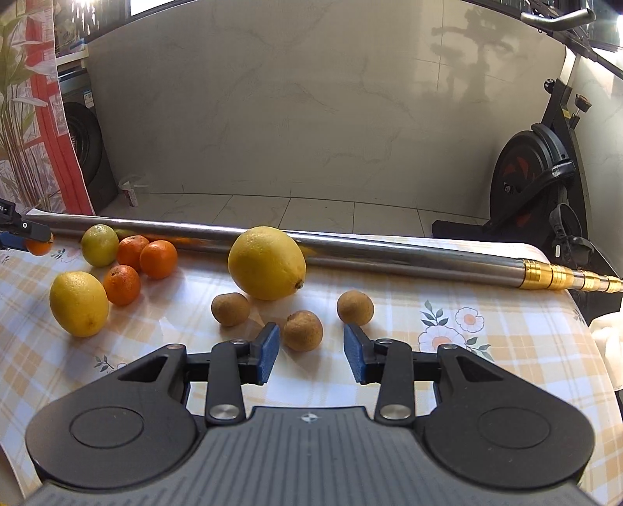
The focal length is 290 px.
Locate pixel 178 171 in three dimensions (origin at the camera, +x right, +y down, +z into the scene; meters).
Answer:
(-0.629, -0.411, 1.254)

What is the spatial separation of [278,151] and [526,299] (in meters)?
1.094

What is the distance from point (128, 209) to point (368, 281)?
1.454 metres

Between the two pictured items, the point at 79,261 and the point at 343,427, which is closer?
the point at 343,427

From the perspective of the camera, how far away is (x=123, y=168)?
49.85 inches

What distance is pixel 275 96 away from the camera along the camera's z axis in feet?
3.254

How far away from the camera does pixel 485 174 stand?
1042mm

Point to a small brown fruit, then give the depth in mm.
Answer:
[303,330], 177 mm

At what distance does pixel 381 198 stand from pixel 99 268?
1131mm

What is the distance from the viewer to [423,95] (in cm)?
90.4

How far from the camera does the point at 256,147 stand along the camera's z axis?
1.143m

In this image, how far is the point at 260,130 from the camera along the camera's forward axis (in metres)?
1.090

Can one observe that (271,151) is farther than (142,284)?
Yes

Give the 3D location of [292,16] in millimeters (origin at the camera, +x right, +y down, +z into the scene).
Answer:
(-60, -868, 780)

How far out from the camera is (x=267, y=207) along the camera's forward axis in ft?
4.008

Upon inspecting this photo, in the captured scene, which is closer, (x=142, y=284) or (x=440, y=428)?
(x=440, y=428)

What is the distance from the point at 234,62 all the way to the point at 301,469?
3.973ft

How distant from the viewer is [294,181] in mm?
1221
